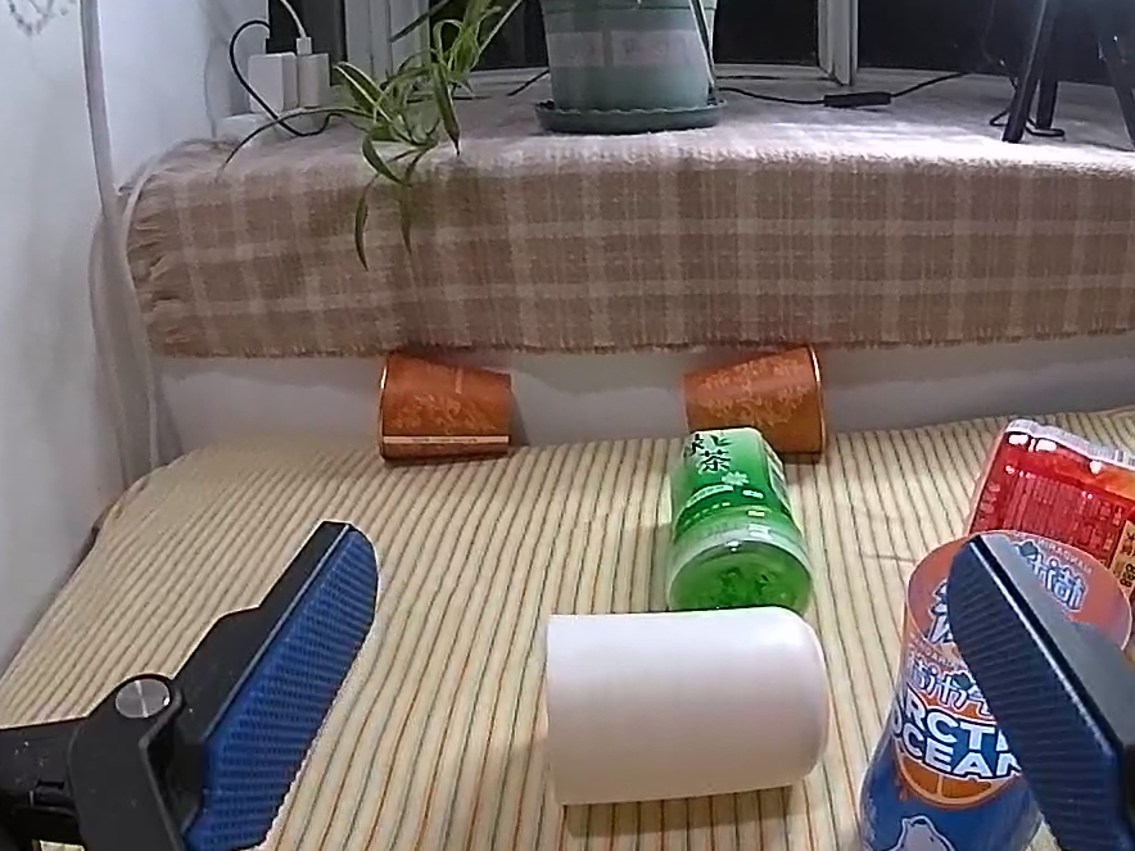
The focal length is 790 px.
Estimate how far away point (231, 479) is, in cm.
48.0
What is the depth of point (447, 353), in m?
0.53
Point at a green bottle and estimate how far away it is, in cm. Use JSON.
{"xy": [736, 541], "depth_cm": 32.7}
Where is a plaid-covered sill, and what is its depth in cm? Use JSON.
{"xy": [717, 232], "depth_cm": 50.3}
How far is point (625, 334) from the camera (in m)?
0.53
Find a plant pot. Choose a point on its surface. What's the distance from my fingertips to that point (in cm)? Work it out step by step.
Where the fingertips would meet: at (651, 532), depth ≈ 13.1 cm
Plant pot: at (633, 40), depth ≈ 55.1 cm
Ahead = object depth − fingertip depth = 55.1 − 13.1 = 42.0 cm
Right of the fingertips ≈ -1.4 cm
Down from the fingertips ≈ -24.3 cm
Distance = √(ahead² + right² + down²) = √(42.0² + (-1.4)² + (-24.3)²) = 48.5 cm
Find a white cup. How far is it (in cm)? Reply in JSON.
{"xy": [687, 704], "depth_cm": 24.0}
